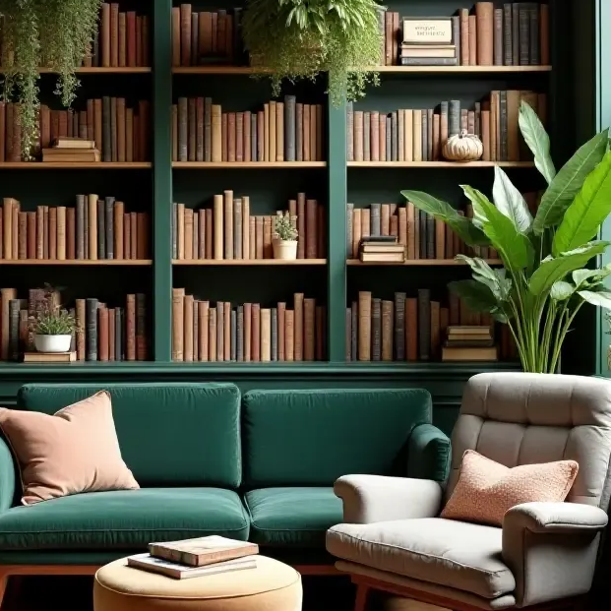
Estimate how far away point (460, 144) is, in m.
5.223
